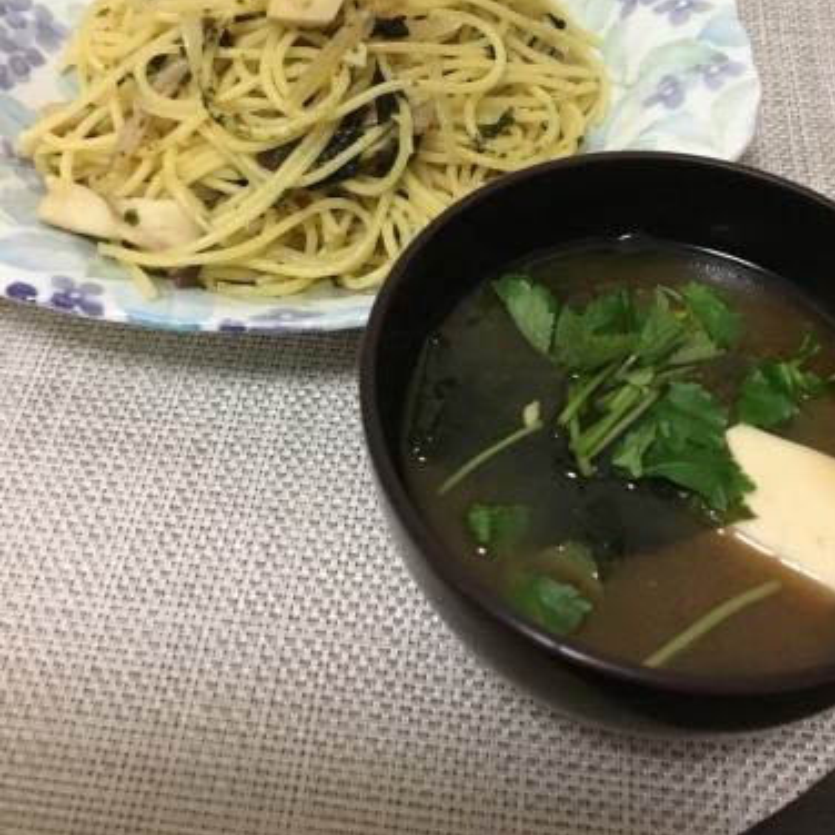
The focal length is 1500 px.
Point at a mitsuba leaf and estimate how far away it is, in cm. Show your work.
Position in the image: (685, 447)
Edge pixels: (645, 418), (749, 491)
Size in pixels = sqrt((749 - 645)^2 + (491 - 418)^2) = 127 px
Actual size: about 2.7 cm
Depth = focal length * actual size / size in pixels = 1500 * 2.7 / 127 = 31.9 cm
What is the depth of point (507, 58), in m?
0.462
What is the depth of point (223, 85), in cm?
43.6
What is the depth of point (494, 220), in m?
0.338
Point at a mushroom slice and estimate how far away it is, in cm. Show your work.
Position in the image: (118, 216)
Edge pixels: (41, 203), (200, 234)
Size in pixels = sqrt((200 - 41)^2 + (234 - 203)^2) = 162 px
Actual size: about 4.4 cm
Depth = focal length * actual size / size in pixels = 1500 * 4.4 / 162 = 40.7 cm
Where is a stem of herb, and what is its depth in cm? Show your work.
Position in the image: (711, 622)
Edge pixels: (647, 665), (776, 580)
Size in pixels = sqrt((776 - 647)^2 + (665 - 580)^2) = 154 px
Actual size: about 3.0 cm
Depth = focal length * actual size / size in pixels = 1500 * 3.0 / 154 = 29.2 cm
